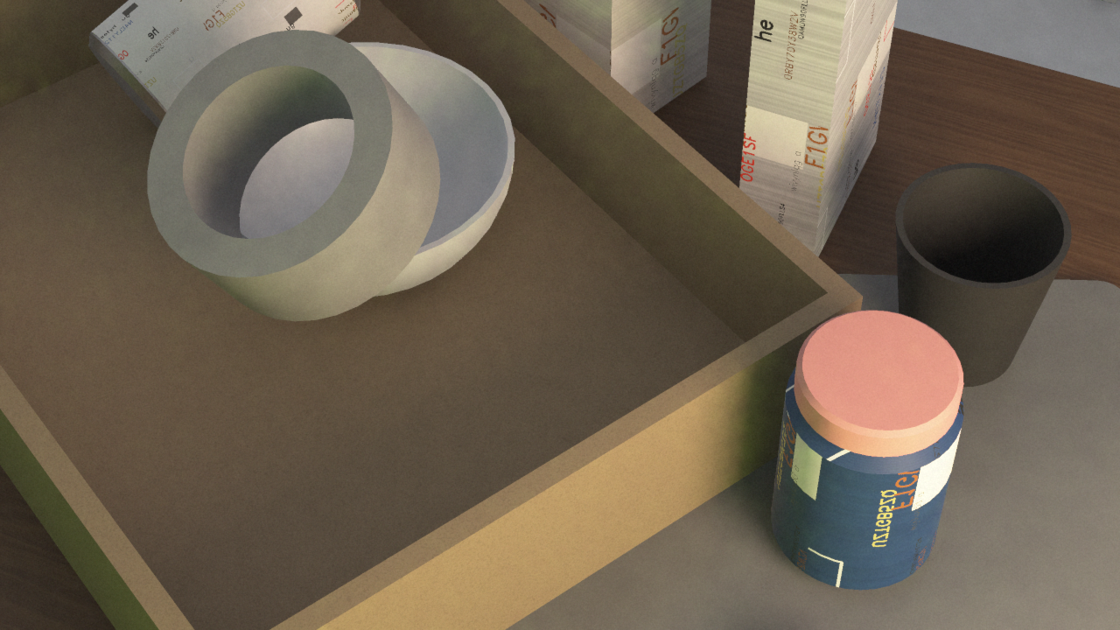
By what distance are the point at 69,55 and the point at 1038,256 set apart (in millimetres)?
477

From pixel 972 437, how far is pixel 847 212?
0.14 metres

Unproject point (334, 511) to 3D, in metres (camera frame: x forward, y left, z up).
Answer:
(0.807, 0.092, -0.080)

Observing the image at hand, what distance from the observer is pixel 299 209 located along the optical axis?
0.91 m

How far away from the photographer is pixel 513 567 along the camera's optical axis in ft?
2.45

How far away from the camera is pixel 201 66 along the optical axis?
2.927ft

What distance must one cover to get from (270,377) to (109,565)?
0.16 m

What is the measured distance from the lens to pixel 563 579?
0.78m

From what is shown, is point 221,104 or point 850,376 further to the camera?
point 221,104

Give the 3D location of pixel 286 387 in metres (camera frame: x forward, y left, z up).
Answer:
(0.850, 0.118, -0.031)

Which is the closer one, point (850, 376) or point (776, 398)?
point (850, 376)

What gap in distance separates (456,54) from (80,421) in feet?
0.87

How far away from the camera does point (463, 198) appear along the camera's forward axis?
908 millimetres

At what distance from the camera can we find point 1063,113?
968 mm

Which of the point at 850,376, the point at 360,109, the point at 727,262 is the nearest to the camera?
the point at 850,376

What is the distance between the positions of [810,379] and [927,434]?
0.152ft

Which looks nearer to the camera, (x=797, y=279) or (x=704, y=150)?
(x=797, y=279)

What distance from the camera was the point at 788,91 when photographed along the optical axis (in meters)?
0.83

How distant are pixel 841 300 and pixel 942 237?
0.09 meters

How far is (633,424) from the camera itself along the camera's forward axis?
0.74m

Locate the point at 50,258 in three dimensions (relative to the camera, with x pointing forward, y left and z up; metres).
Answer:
(0.902, 0.233, 0.026)

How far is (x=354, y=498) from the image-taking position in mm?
811

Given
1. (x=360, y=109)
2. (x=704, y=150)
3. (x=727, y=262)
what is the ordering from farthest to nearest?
(x=704, y=150), (x=727, y=262), (x=360, y=109)
